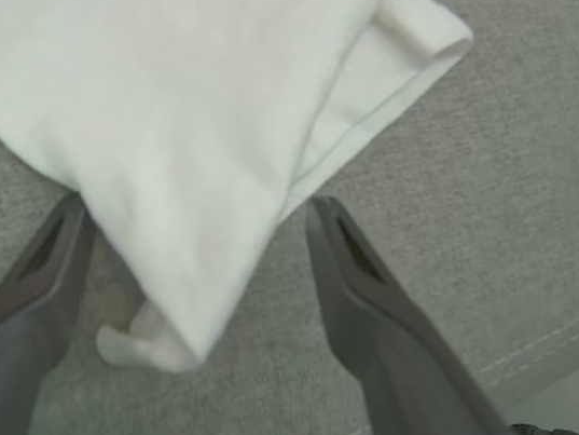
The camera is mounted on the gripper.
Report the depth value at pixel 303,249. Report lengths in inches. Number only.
4.8
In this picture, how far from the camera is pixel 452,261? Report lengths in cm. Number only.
14.7
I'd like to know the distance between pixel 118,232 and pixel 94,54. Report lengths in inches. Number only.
1.5
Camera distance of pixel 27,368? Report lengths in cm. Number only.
6.9
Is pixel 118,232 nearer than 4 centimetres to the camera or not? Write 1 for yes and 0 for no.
0
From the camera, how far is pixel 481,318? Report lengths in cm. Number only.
14.9
